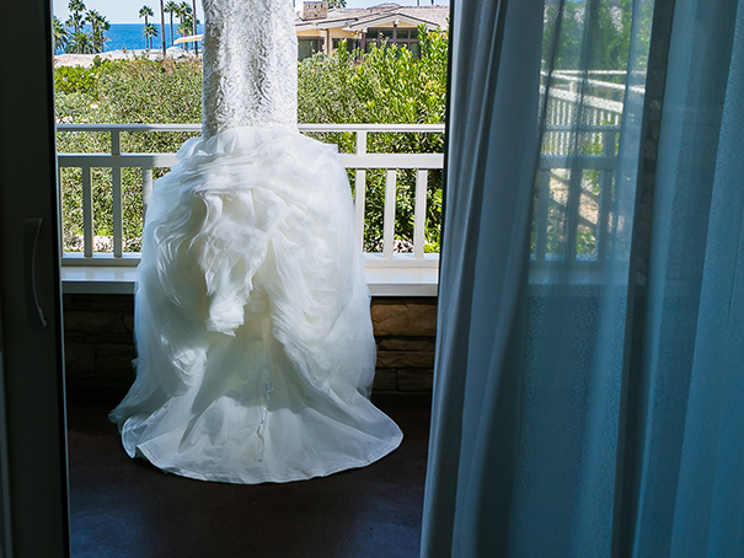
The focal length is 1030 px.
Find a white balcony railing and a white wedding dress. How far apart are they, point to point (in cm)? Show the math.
White balcony railing: pixel (167, 160), depth ≈ 411.8 cm
White wedding dress: pixel (253, 267), depth ≈ 331.1 cm
Difference across the image ≈ 52.1 cm
Depth difference = 411.8 − 331.1 = 80.7 cm
Distance = √(difference across the image² + depth difference²) = √(52.1² + 80.7²) = 96.1 cm
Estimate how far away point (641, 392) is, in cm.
183.0
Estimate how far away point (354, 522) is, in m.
3.038
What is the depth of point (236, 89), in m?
3.549
